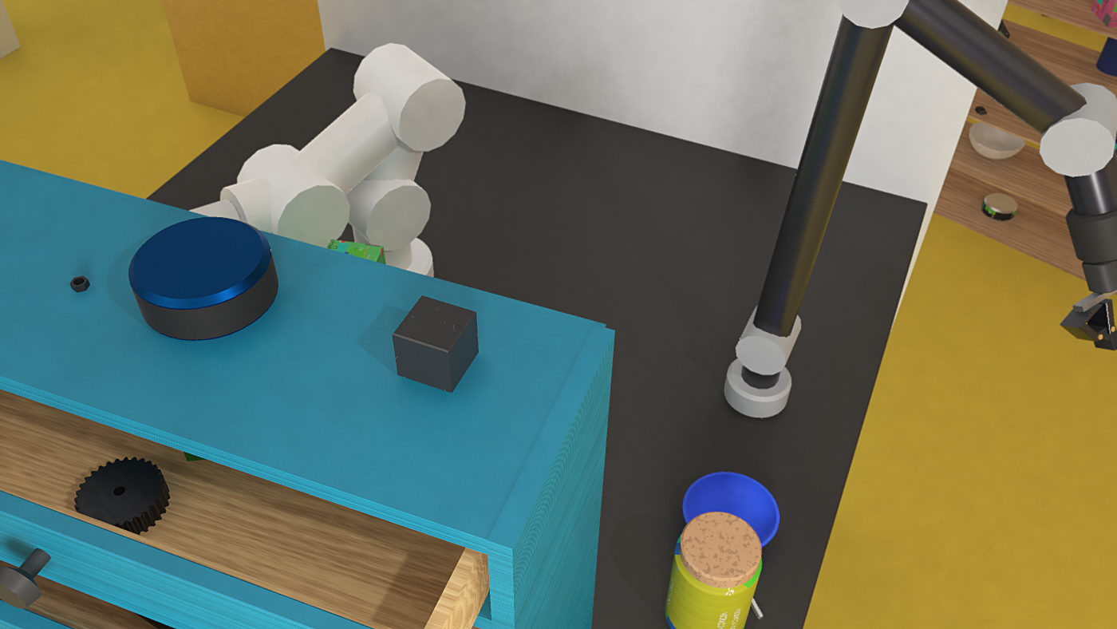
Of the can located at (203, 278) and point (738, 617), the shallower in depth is the can located at (203, 278).
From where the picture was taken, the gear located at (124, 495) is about 60.6 centimeters away.
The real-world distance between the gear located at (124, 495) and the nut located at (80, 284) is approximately 13.9 centimeters.
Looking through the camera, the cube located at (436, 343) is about 56.3 centimeters away.
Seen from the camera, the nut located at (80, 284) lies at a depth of 63.8 centimeters.
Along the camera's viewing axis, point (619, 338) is 121.9 centimeters out.
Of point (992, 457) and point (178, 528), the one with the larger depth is point (992, 457).
